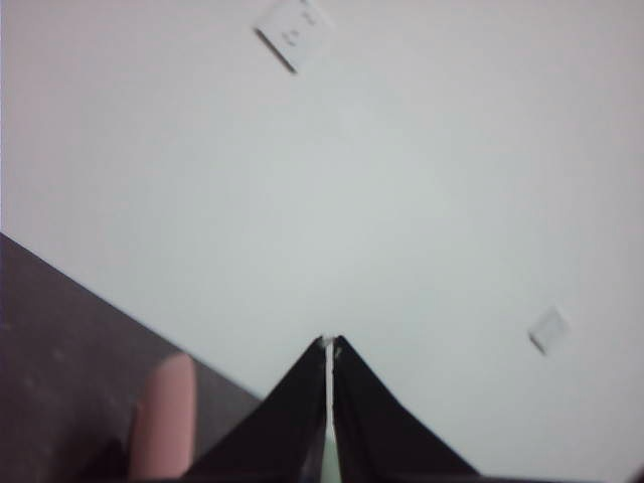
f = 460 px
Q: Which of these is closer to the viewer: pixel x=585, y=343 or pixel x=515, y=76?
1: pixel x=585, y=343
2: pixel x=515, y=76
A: 2
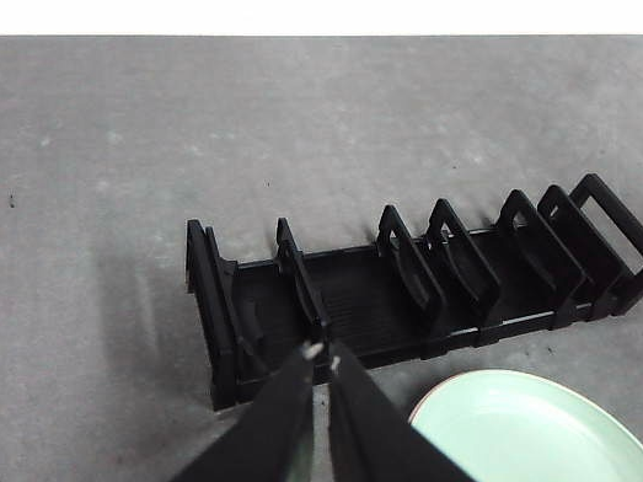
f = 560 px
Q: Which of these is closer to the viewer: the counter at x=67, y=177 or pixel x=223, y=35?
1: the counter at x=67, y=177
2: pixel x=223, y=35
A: 1
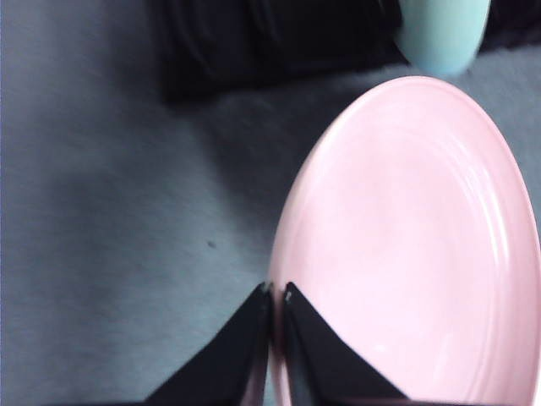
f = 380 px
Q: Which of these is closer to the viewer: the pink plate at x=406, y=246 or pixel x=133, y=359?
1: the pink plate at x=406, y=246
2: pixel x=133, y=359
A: 1
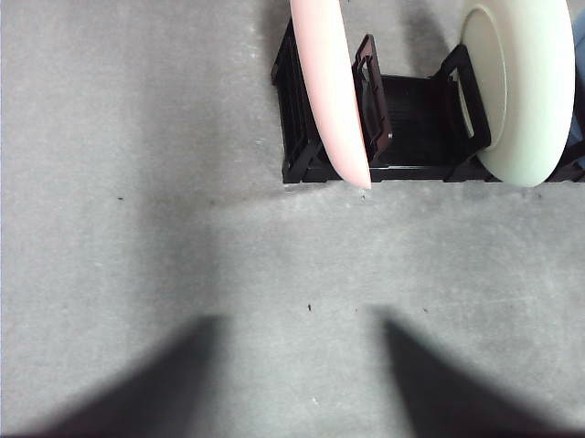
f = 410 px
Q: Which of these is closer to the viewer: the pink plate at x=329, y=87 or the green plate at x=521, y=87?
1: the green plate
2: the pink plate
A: 2
